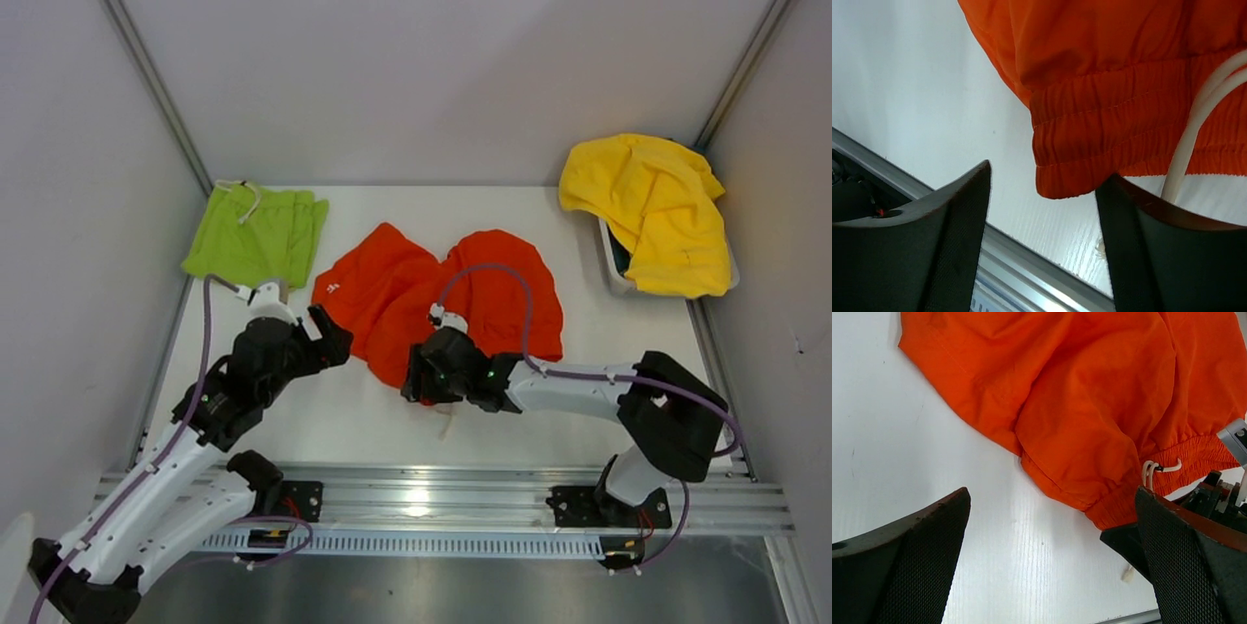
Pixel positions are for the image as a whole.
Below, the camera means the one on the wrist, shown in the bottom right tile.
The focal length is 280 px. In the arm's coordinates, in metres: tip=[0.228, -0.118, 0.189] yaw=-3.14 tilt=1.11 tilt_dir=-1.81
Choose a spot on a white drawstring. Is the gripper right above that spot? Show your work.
White drawstring: pixel (1171, 468)
Where the gripper would land: (982, 497)
Error right in the image ≈ 0.215 m
Error up in the image ≈ 0.034 m
Image right, in the arm's axes = (cos(yaw), sin(yaw)) = (cos(-3.14), sin(-3.14)) = (-1.000, -0.002)
Image up, in the arm's axes = (-sin(yaw), cos(yaw)) = (0.002, -1.000)
Move = error right · image right + error up · image up = 0.215 · (-1.000, -0.002) + 0.034 · (0.002, -1.000) = (-0.215, -0.034) m
New position = tip + move = (0.228, -0.118) + (-0.215, -0.034) = (0.013, -0.152) m
Distance to move = √((-0.215)² + (-0.034)²) = 0.218 m
Lined up (within 0.02 m)? 0.218 ≥ 0.02, so no
